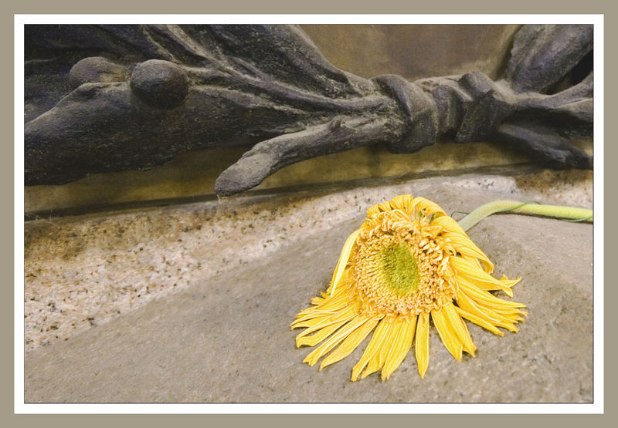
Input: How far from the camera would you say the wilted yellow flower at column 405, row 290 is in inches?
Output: Roughly 10.4 inches.
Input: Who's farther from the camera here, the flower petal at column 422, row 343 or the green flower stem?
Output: The green flower stem, by depth.
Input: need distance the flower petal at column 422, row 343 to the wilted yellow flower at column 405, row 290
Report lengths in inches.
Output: It comes to 0.9 inches.
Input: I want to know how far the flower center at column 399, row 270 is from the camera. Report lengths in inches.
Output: Looks like 10.5 inches.
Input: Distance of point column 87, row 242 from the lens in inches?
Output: Roughly 13.0 inches.
